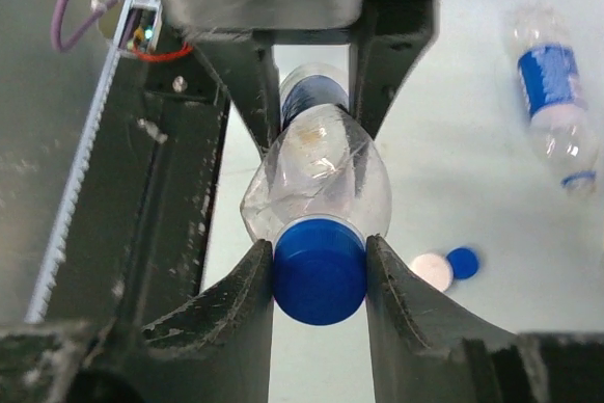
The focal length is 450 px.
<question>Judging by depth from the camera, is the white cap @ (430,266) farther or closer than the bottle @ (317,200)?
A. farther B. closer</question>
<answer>A.</answer>
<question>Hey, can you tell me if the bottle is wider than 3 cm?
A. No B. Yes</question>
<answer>B.</answer>
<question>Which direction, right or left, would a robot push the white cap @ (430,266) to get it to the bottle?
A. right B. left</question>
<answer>B.</answer>
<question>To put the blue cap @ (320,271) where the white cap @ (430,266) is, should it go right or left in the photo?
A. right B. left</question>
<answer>A.</answer>
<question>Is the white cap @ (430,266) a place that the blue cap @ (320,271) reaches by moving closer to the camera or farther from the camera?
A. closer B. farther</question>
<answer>B.</answer>
